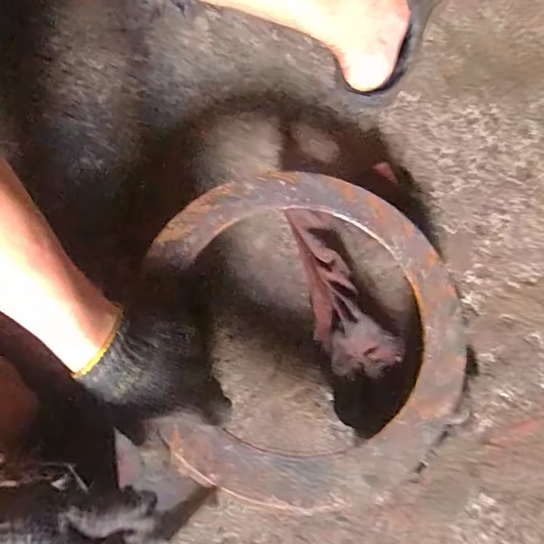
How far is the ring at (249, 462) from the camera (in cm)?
53.0
